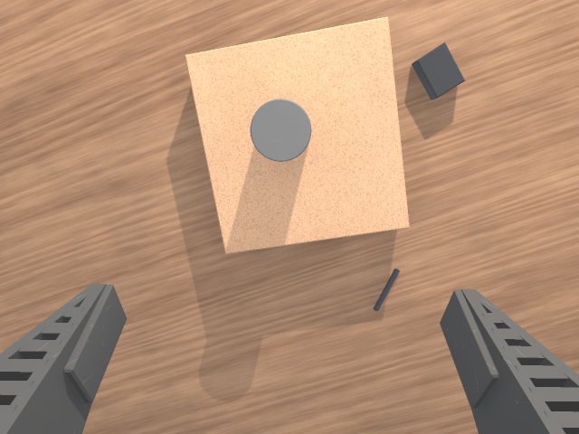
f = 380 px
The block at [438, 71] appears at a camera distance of 24 cm.
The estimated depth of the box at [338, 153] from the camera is 24 cm.
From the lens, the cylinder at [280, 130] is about 20 cm away.
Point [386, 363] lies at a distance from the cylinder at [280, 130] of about 21 cm.
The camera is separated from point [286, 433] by 32 cm.
